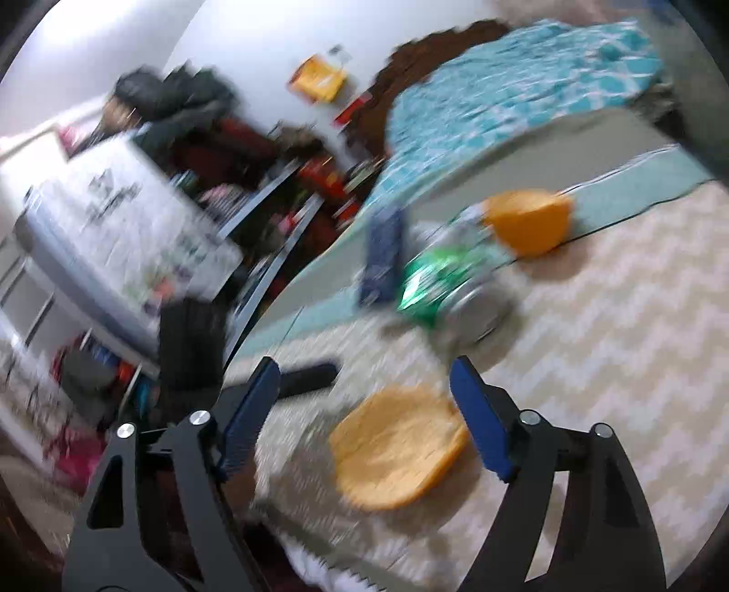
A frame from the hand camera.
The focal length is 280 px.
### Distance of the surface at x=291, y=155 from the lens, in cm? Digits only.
203.5

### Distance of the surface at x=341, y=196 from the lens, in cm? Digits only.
214.6

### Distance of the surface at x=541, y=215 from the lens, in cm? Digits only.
18.6

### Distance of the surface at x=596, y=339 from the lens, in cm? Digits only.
13.0

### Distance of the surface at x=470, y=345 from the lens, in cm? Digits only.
21.3

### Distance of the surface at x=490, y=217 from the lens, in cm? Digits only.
22.0

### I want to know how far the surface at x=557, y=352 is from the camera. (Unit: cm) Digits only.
14.9

